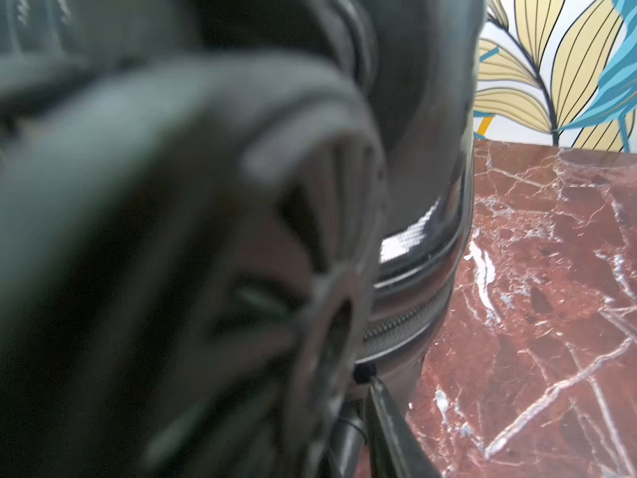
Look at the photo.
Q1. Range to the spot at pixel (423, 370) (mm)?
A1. 197mm

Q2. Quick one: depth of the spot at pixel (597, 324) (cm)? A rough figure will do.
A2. 21cm

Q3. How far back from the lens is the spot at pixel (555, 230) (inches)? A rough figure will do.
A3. 12in

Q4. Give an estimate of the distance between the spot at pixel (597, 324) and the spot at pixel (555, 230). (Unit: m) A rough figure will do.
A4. 0.12m

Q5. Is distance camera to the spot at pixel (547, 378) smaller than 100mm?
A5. no

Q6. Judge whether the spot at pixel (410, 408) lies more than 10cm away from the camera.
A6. yes

